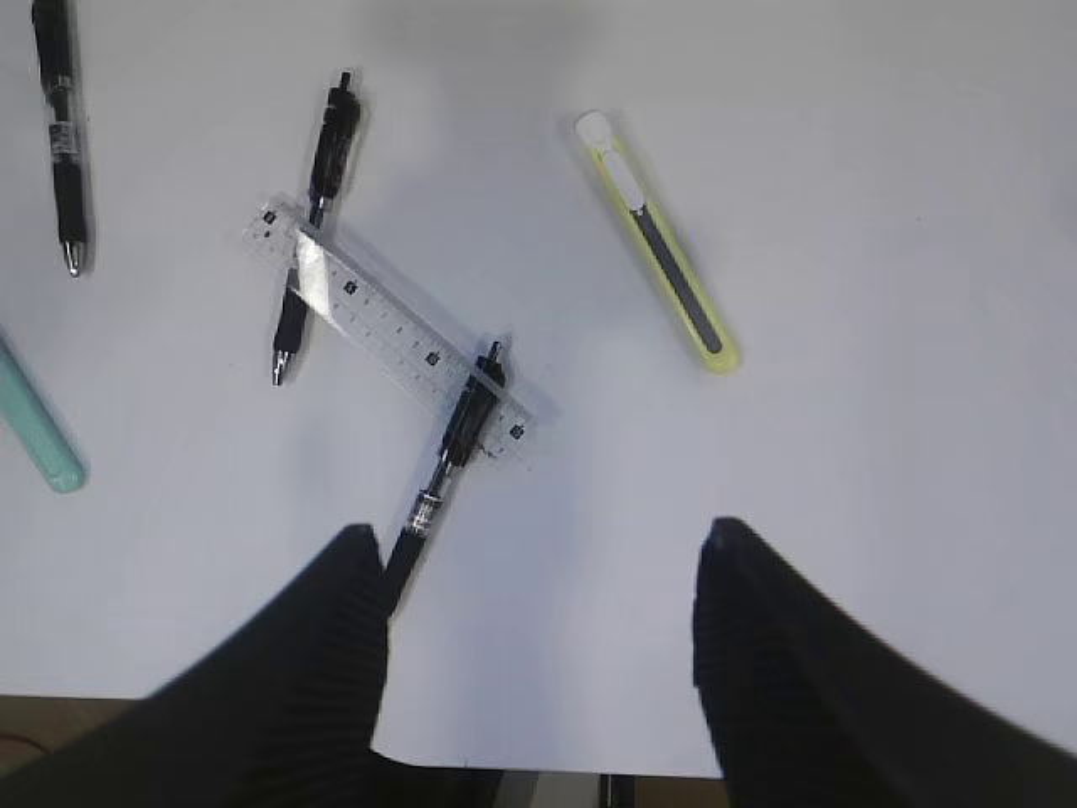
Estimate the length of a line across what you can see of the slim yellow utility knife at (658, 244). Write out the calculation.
Physical size ≈ 12.9 cm
Endpoints: (585, 113), (729, 370)
Apparent size = √((729 - 585)² + (370 - 113)²) = 295 px
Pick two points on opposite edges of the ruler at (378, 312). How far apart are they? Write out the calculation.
Physical size ≈ 16.2 cm
Endpoints: (261, 210), (529, 443)
Apparent size = √((529 - 261)² + (443 - 210)²) = 355 px
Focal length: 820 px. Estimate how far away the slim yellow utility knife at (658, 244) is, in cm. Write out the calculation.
Depth = focal length · physical size / apparent size = 820 · 12.9 / 295 = 35.9 cm
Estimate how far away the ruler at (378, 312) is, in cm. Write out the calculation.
Depth = focal length · physical size / apparent size = 820 · 16.2 / 355 = 37.4 cm
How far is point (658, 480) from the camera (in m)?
0.363
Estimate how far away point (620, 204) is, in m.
0.361
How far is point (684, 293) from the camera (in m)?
0.357
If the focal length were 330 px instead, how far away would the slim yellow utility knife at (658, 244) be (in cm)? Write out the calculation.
Depth = focal length · physical size / apparent size = 330 · 12.9 / 295 = 14.4 cm
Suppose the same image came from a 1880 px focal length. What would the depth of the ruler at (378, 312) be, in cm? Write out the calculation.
Depth = focal length · physical size / apparent size = 1880 · 16.2 / 355 = 85.8 cm
